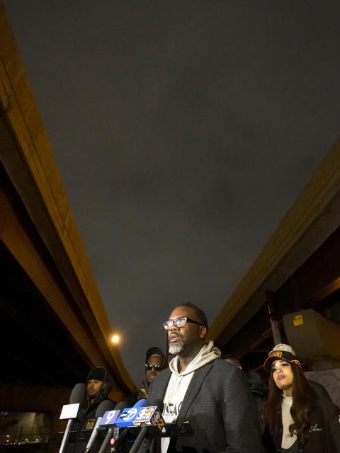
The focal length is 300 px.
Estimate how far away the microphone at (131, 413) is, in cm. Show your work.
Opposite edges: (141, 398), (120, 427)
Actual size across the view ~ 19.6 cm
Size in pixels = sqrt((141 - 120)**2 + (427 - 398)**2) = 36 px
Distance from the camera = focal length * actual size / size in pixels = 300 * 19.6 / 36 = 163.3 cm
